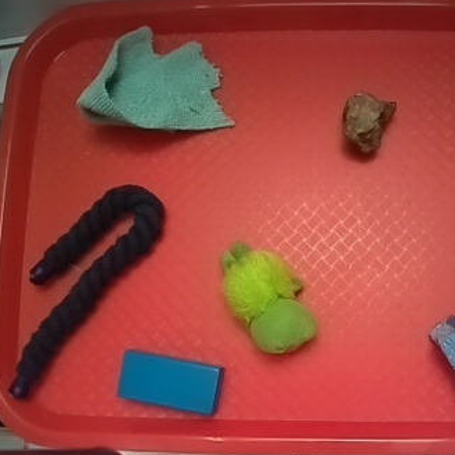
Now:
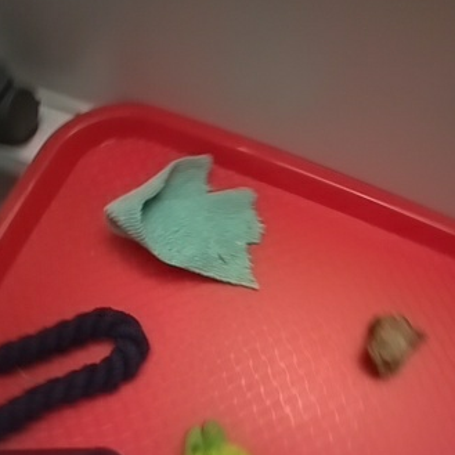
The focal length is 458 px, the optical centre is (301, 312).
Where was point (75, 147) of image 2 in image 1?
[35, 71]
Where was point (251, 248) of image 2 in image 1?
[215, 93]
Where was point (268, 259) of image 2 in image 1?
[234, 96]
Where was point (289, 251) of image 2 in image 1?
[249, 80]
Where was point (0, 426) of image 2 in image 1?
[74, 309]
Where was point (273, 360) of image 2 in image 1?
[269, 177]
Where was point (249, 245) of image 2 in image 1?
[213, 91]
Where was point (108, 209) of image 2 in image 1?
[80, 101]
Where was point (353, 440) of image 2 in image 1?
[361, 217]
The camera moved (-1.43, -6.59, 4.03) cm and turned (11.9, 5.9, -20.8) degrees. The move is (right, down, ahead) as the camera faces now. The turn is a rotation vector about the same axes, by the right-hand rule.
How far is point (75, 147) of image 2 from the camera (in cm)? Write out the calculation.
In image 1: (35, 71)
Lens distortion: too large to triangulate
Depth by eye ≈ 30.9 cm
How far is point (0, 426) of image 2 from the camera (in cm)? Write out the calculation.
In image 1: (74, 309)
Lens distortion: too large to triangulate
Depth by eye ≈ 24.8 cm
